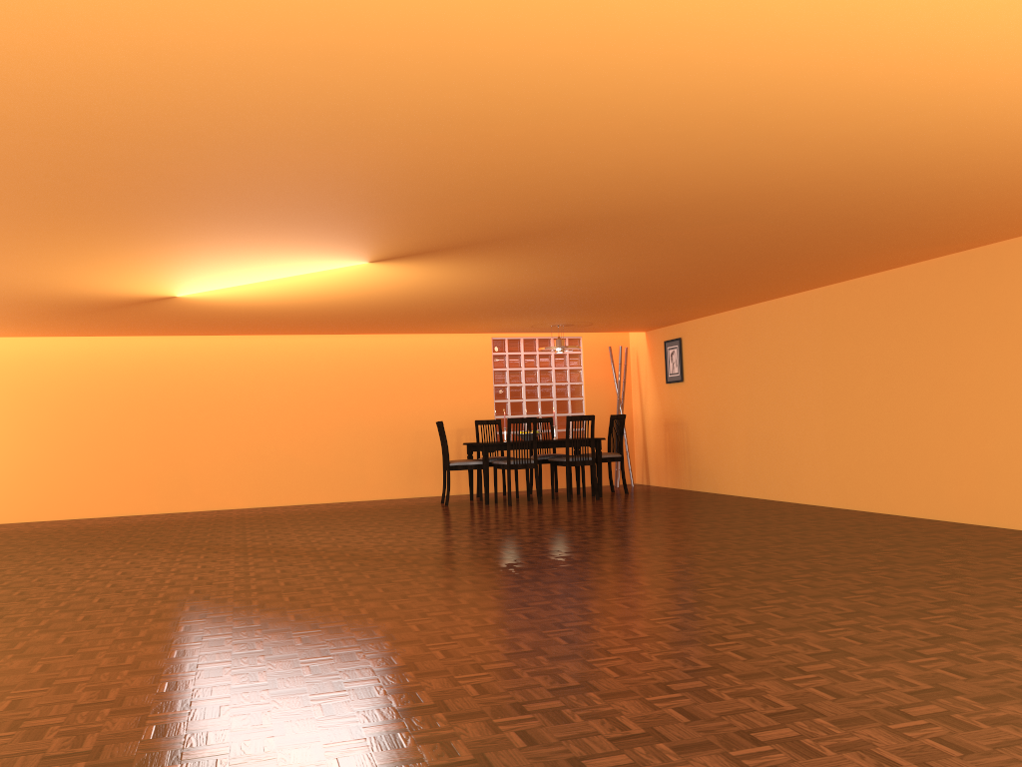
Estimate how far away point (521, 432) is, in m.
8.715
